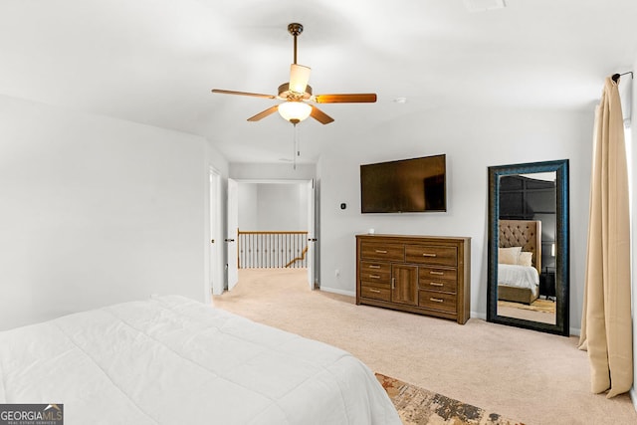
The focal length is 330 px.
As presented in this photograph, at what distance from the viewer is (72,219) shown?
332 centimetres

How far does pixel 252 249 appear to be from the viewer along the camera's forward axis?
820 cm

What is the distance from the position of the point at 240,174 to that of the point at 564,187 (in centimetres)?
520

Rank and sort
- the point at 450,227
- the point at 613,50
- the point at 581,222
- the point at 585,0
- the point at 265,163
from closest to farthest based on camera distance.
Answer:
the point at 585,0, the point at 613,50, the point at 581,222, the point at 450,227, the point at 265,163

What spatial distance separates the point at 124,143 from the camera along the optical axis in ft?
12.1

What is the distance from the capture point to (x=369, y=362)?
9.43 feet

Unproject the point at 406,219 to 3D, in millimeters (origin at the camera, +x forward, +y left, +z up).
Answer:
(4746, -1255, -99)

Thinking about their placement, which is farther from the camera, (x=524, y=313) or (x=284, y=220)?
(x=284, y=220)

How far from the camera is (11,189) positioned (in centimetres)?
293

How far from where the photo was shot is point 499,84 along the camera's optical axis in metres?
3.12

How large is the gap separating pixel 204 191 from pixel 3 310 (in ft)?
7.46

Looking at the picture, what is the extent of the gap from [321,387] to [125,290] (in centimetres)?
326

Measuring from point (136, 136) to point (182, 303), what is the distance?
95.5 inches

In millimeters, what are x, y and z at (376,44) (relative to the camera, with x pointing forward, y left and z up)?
(2547, -445, 1286)

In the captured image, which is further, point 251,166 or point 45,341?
point 251,166

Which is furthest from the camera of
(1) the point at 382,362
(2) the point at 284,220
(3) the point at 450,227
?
(2) the point at 284,220

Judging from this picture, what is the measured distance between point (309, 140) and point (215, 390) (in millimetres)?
4321

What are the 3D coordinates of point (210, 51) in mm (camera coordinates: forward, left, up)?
(2584, 838, 1251)

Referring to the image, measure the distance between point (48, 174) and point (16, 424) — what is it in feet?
9.21

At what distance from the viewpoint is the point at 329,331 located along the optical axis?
12.0 ft

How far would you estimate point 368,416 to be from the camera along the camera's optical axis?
4.46ft

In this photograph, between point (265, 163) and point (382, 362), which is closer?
point (382, 362)

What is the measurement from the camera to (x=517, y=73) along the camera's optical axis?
2801 millimetres
